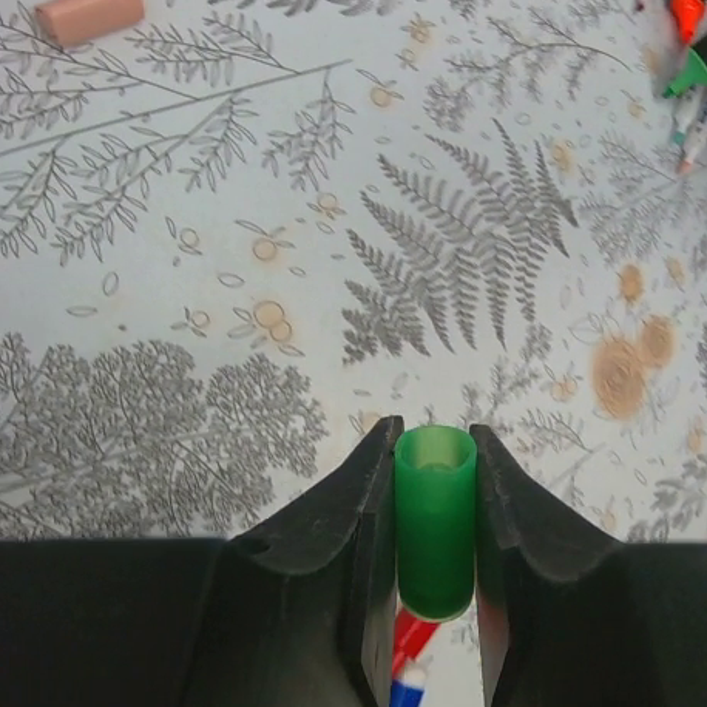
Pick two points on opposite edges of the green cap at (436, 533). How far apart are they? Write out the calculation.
Physical size ≈ 3.7 cm
Endpoints: (436, 426), (436, 621)
Apparent size = 621 - 426 = 195 px
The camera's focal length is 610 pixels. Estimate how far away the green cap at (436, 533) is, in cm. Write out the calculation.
Distance = focal length · physical size / apparent size = 610 · 3.7 / 195 = 11.6 cm
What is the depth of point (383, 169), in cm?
25.6
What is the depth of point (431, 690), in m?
0.249
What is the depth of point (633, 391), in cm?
33.8
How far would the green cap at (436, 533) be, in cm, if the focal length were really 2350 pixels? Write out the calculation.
Distance = focal length · physical size / apparent size = 2350 · 3.7 / 195 = 44.6 cm
